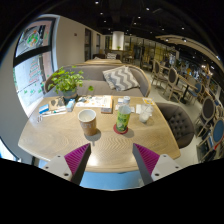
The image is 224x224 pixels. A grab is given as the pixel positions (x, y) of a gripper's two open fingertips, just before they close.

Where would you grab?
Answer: [[139, 108], [152, 113]]

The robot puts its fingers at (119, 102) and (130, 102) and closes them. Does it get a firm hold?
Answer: Yes

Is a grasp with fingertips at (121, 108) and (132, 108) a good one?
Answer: No

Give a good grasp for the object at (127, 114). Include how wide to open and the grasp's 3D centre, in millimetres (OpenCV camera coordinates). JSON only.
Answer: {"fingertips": [[121, 99], [131, 107]], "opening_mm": 70, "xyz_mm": [62, -37, 398]}

